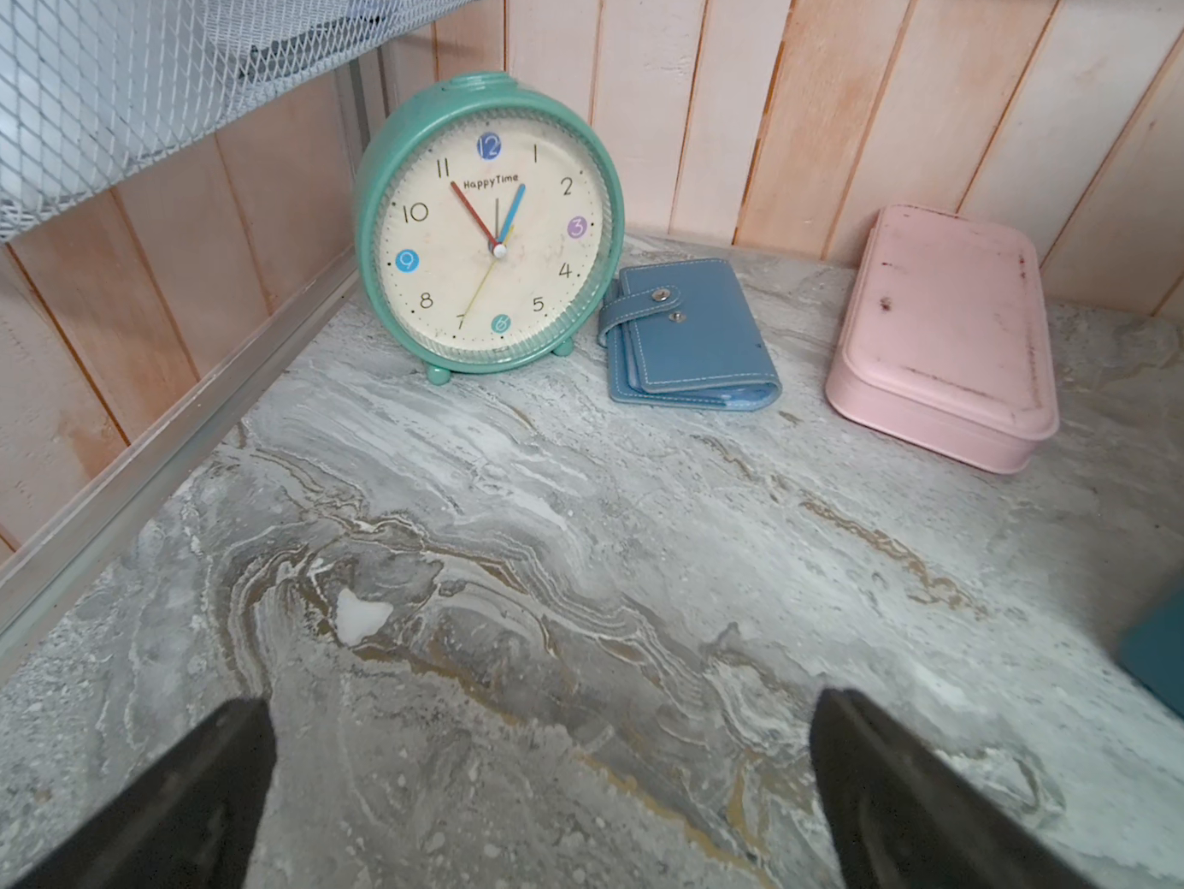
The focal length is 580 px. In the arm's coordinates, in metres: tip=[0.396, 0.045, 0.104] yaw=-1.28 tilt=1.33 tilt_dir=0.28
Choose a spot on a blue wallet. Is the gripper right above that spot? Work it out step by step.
Blue wallet: at (684, 333)
Going straight down, the gripper lands at: (533, 865)
Error right in the image ≈ 0.077 m
Error up in the image ≈ 0.205 m
Image right, in the arm's axes = (cos(yaw), sin(yaw)) = (cos(-1.28), sin(-1.28)) = (0.287, -0.958)
Image up, in the arm's axes = (-sin(yaw), cos(yaw)) = (0.958, 0.287)
Move = error right × image right + error up × image up = 0.077 × (0.287, -0.958) + 0.205 × (0.958, 0.287) = (0.218, -0.015) m
Target = tip + move = (0.396, 0.045) + (0.218, -0.015) = (0.614, 0.030) m
Distance to move = √(0.218² + (-0.015)²) = 0.219 m
Lined up (within 0.02 m)? 0.219 ≥ 0.02, so no
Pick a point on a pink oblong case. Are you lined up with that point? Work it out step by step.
Pink oblong case: at (942, 333)
Going straight down, the gripper lands at: (533, 865)
Error right in the image ≈ 0.200 m
Error up in the image ≈ 0.190 m
Image right, in the arm's axes = (cos(yaw), sin(yaw)) = (cos(-1.28), sin(-1.28)) = (0.287, -0.958)
Image up, in the arm's axes = (-sin(yaw), cos(yaw)) = (0.958, 0.287)
Move = error right × image right + error up × image up = 0.200 × (0.287, -0.958) + 0.190 × (0.958, 0.287) = (0.239, -0.137) m
Target = tip + move = (0.396, 0.045) + (0.239, -0.137) = (0.635, -0.092) m
Distance to move = √(0.239² + (-0.137)²) = 0.275 m
Lined up (within 0.02 m)? 0.275 ≥ 0.02, so no
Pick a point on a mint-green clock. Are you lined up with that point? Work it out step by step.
Mint-green clock: at (490, 227)
Going straight down, the gripper lands at: (533, 865)
Error right in the image ≈ -0.022 m
Error up in the image ≈ 0.202 m
Image right, in the arm's axes = (cos(yaw), sin(yaw)) = (cos(-1.28), sin(-1.28)) = (0.287, -0.958)
Image up, in the arm's axes = (-sin(yaw), cos(yaw)) = (0.958, 0.287)
Move = error right × image right + error up × image up = -0.022 × (0.287, -0.958) + 0.202 × (0.958, 0.287) = (0.187, 0.079) m
Target = tip + move = (0.396, 0.045) + (0.187, 0.079) = (0.583, 0.124) m
Distance to move = √(0.187² + 0.079²) = 0.203 m
Lined up (within 0.02 m)? 0.203 ≥ 0.02, so no
